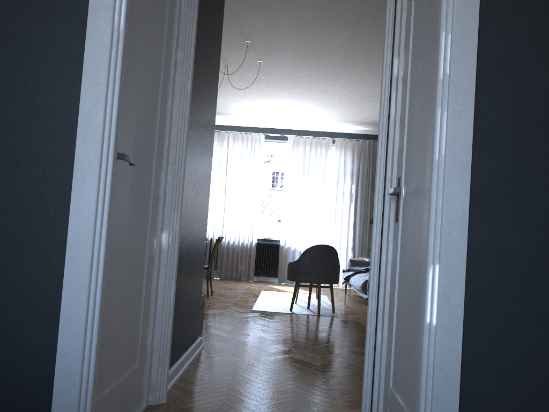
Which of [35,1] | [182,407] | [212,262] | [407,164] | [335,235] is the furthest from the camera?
[335,235]

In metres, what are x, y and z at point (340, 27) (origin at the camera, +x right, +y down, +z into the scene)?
(0.66, -1.87, 4.77)

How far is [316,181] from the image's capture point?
8890 millimetres

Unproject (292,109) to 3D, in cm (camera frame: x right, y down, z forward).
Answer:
(30, -174, 797)

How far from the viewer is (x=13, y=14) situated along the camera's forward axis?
58.6 inches

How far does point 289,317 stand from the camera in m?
5.11

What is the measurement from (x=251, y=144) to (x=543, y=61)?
7.74 meters

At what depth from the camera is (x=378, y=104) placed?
7.31 m

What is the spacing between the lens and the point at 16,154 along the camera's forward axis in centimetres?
146

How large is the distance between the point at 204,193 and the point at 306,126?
19.8 ft

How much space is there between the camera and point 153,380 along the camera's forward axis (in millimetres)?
2317

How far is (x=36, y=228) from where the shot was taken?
1451 mm

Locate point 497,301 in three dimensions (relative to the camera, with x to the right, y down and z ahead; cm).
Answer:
(65, 26, 139)

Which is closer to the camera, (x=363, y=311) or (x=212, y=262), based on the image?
(x=363, y=311)

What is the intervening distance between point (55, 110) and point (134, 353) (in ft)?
3.73

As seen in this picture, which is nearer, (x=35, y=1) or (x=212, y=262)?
(x=35, y=1)

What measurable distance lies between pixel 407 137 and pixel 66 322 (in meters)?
1.56

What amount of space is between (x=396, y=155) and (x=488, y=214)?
92cm

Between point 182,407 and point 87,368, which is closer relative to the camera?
point 87,368

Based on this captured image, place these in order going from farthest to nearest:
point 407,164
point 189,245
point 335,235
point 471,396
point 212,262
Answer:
point 335,235
point 212,262
point 189,245
point 407,164
point 471,396

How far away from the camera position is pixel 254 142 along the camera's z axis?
9017mm

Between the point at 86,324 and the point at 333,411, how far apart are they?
1.47 m

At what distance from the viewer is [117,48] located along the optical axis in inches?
57.6
